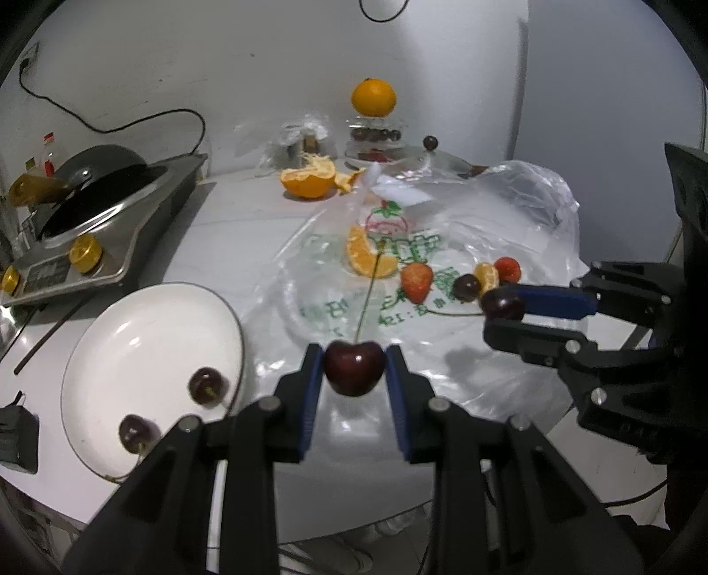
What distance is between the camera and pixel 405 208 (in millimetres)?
286

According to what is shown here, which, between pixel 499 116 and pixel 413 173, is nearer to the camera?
pixel 413 173

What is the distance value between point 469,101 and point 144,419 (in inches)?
38.10

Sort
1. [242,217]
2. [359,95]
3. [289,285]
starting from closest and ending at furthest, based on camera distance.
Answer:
1. [289,285]
2. [242,217]
3. [359,95]

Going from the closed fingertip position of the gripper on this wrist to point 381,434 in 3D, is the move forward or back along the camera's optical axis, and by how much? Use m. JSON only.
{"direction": "forward", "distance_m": 0.027}

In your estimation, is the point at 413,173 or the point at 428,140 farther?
the point at 428,140

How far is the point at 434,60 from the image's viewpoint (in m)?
0.528

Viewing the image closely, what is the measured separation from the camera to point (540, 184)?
0.711 feet

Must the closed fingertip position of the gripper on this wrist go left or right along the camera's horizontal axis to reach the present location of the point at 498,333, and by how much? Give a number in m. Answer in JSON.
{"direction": "right", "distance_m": 0.073}

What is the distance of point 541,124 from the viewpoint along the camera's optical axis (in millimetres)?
436

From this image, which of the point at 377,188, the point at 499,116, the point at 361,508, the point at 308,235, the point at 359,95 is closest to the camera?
the point at 361,508

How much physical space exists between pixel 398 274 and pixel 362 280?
1.54 inches

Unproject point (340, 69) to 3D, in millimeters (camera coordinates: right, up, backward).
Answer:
(-29, 524, -502)

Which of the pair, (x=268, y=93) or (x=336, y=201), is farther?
(x=268, y=93)

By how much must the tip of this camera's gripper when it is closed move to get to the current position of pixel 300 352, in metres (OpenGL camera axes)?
(-0.040, -0.017, -0.075)

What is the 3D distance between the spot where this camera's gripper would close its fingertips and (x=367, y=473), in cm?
8.1

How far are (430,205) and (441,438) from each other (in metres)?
0.281

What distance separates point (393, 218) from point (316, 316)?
0.455 feet

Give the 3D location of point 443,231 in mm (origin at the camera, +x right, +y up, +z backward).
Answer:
(114, 67, -321)

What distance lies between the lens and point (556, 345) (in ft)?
0.309

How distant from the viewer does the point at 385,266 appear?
0.273 m

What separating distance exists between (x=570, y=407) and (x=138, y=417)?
12.82 inches

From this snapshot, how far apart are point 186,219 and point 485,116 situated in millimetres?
884

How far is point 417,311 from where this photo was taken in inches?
9.77

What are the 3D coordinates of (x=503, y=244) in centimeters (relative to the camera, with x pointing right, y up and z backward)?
(18.4, 5.0, -29.0)

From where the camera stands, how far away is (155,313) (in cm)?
20.7

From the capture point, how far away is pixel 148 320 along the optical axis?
8.01 inches
